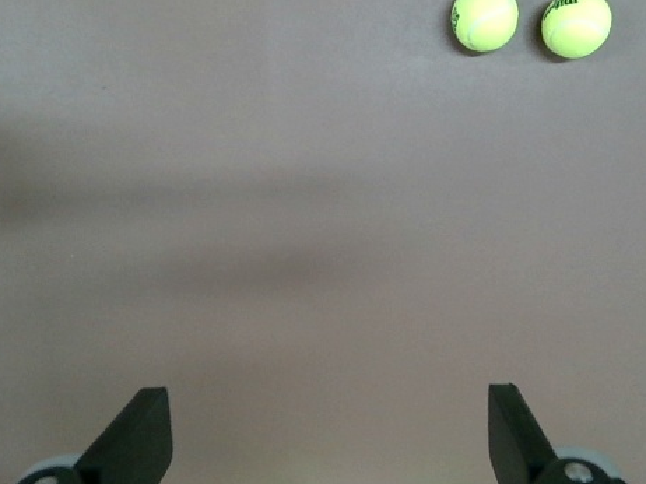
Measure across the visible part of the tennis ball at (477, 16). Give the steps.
Physical size ≈ 6.7 cm
Edge pixels: (450, 16), (518, 16)
Size in the image = 518 − 450 = 68 px
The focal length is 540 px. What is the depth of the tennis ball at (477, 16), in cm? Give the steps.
Depth = focal length × physical size / size in the image = 540 × 6.7 / 68 = 53.2 cm
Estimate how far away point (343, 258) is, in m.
0.642
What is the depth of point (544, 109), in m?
0.607
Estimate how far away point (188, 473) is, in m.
0.698
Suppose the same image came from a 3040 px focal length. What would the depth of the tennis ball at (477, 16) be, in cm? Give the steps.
Depth = focal length × physical size / size in the image = 3040 × 6.7 / 68 = 299.5 cm
